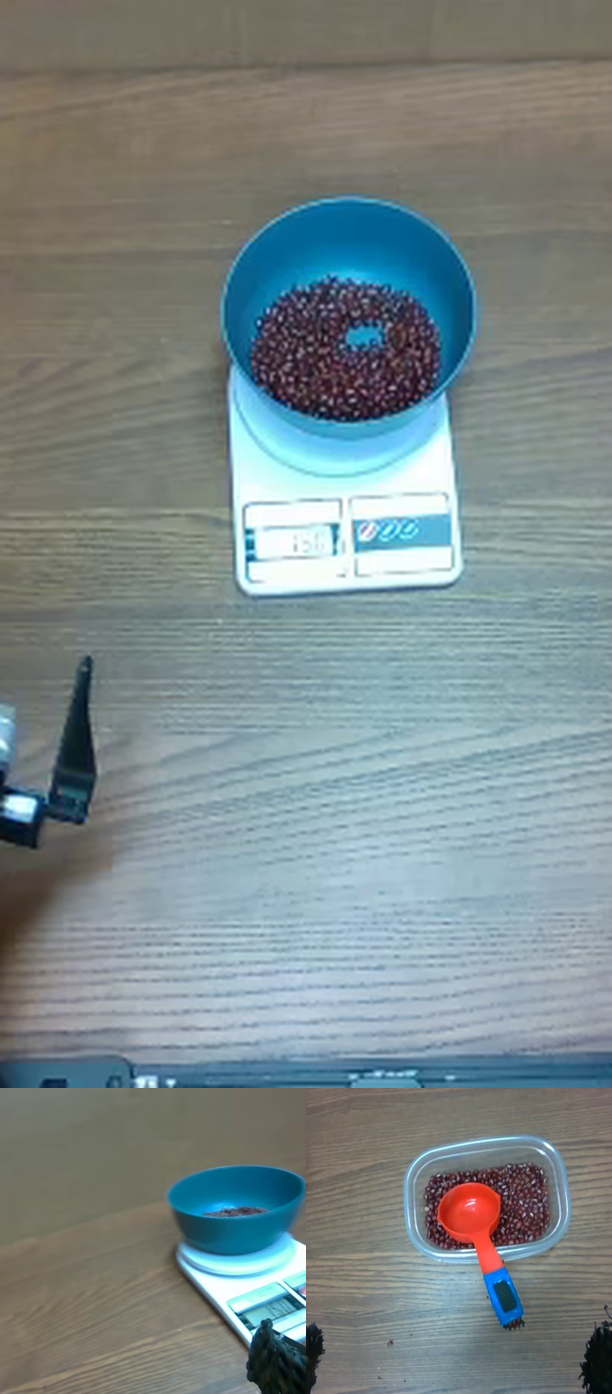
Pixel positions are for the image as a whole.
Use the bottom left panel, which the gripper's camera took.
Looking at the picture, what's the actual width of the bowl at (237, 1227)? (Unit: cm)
Close to 13.7 cm.
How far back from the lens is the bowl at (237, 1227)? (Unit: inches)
It's roughly 11.7 in from the lens.
